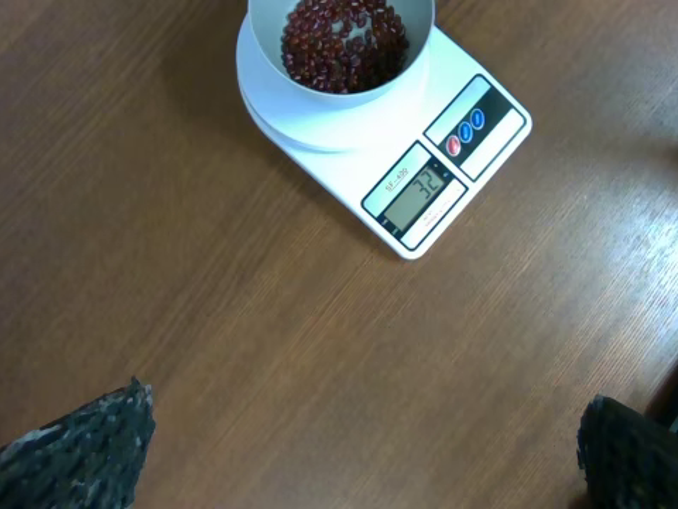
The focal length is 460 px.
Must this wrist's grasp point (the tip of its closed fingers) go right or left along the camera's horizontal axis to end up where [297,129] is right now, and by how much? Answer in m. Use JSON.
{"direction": "left", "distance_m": 0.036}

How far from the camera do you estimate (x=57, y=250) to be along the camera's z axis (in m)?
0.377

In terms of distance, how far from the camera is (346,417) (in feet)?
1.163

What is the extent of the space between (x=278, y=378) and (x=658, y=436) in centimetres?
31.2

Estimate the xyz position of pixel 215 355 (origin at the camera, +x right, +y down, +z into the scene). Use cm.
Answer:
(-9.5, 7.8, 36.3)

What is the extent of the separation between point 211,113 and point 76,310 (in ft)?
0.615

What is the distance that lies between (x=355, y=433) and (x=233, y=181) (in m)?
0.220

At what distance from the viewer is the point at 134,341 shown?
36.7cm

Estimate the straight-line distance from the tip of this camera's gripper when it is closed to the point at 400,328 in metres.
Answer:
0.268

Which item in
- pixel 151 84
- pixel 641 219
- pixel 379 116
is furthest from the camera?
pixel 151 84

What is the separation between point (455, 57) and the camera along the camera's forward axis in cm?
35.4

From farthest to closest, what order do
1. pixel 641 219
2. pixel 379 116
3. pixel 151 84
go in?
pixel 151 84 > pixel 641 219 > pixel 379 116

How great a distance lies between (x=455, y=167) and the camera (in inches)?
13.82

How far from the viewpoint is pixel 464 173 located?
1.152 ft

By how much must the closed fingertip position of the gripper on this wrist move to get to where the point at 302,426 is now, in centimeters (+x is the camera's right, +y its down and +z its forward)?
(-3.4, 9.8, 26.0)

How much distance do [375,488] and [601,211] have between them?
11.23 inches

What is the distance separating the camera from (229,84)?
1.260ft

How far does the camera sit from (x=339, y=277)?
14.35 inches

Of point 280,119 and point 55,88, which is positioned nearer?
point 280,119

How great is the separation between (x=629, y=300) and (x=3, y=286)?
0.497 metres

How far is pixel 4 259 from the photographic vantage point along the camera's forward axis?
378mm

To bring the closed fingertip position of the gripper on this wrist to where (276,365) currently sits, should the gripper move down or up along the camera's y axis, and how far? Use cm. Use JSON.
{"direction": "down", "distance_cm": 5.2}

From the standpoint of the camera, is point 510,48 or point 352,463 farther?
point 510,48

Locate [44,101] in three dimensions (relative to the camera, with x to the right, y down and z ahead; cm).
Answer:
(-23.9, -12.5, 39.0)

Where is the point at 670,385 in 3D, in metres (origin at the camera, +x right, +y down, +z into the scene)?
(0.266, 0.105, 0.345)

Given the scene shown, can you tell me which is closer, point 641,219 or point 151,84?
point 641,219

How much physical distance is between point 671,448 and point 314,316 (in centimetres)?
30.4
